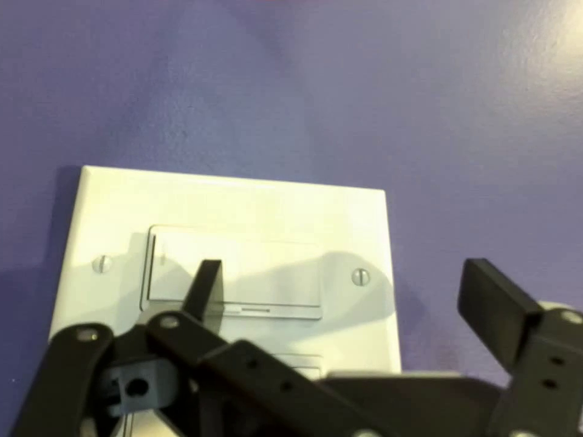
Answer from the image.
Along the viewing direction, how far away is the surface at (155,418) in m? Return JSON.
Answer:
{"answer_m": 0.142}
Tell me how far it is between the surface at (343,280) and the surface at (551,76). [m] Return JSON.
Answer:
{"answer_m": 0.163}
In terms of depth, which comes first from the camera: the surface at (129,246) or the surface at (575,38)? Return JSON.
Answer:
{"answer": "surface at (129,246)"}
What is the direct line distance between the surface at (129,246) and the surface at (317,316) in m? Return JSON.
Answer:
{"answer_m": 0.074}
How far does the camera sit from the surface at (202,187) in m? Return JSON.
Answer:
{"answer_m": 0.175}
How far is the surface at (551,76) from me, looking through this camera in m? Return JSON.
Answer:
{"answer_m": 0.239}
